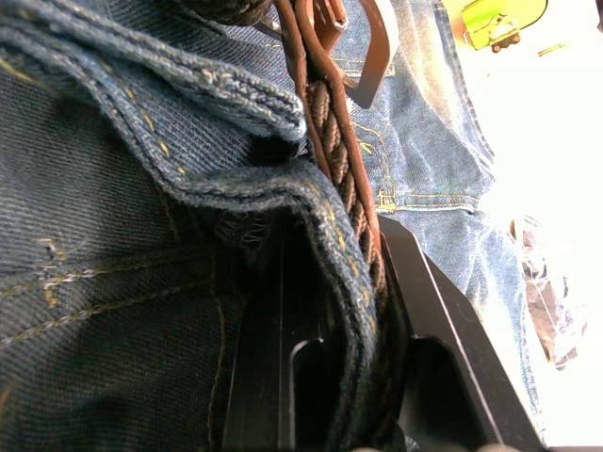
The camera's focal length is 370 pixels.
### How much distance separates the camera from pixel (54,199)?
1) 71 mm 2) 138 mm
1

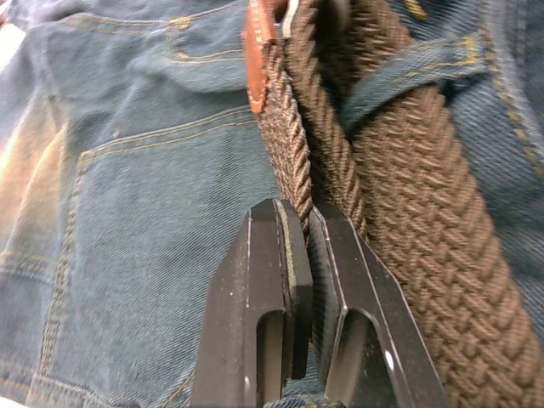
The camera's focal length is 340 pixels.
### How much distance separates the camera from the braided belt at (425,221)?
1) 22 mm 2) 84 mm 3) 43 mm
2

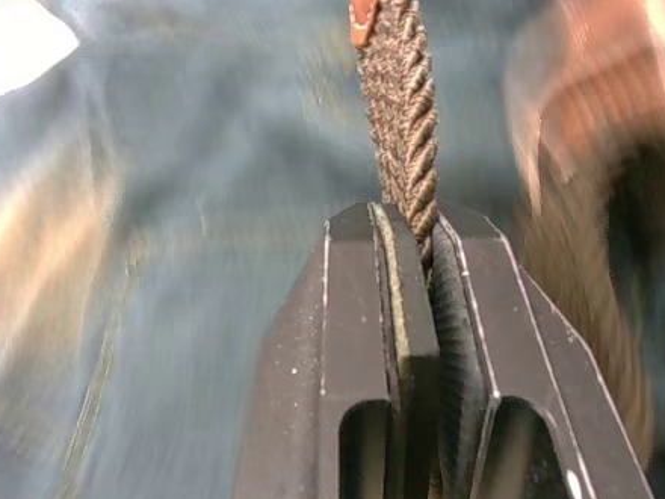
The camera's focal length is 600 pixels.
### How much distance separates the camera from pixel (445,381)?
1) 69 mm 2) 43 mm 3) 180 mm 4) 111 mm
1

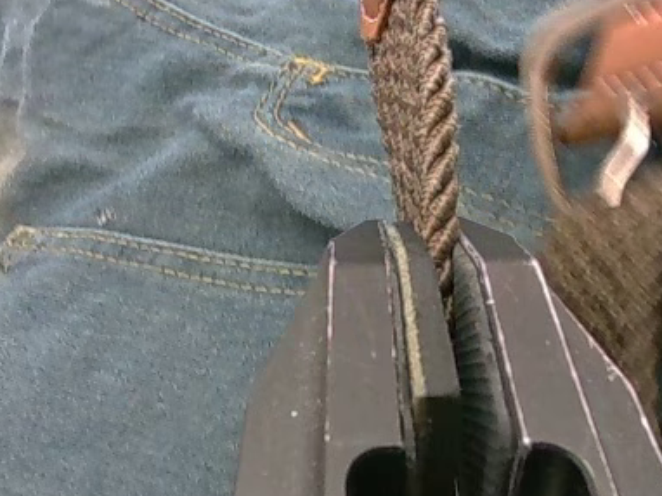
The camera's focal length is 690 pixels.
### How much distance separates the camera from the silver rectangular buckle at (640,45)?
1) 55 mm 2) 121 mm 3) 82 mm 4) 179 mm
2

